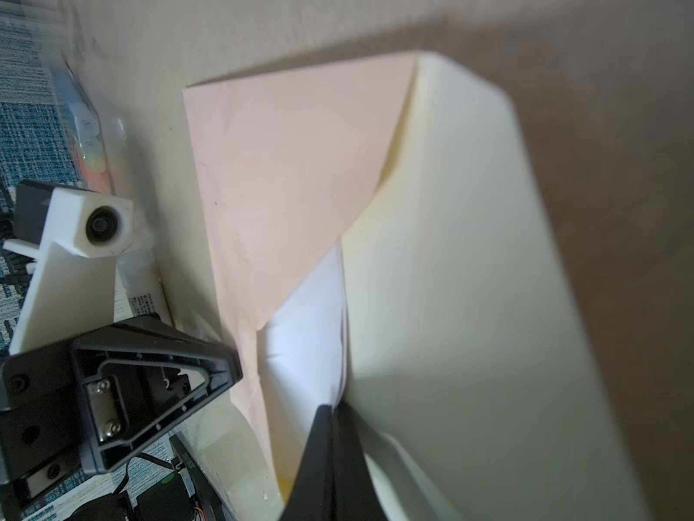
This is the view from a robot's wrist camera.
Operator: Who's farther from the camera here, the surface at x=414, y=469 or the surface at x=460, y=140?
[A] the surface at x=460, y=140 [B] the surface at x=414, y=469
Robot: B
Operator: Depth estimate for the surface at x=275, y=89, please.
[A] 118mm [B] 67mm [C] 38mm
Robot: B
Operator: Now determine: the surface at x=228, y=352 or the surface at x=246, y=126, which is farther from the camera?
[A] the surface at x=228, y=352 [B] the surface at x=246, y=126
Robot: A
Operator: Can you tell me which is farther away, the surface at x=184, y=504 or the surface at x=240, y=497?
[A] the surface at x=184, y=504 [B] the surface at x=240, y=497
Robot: A
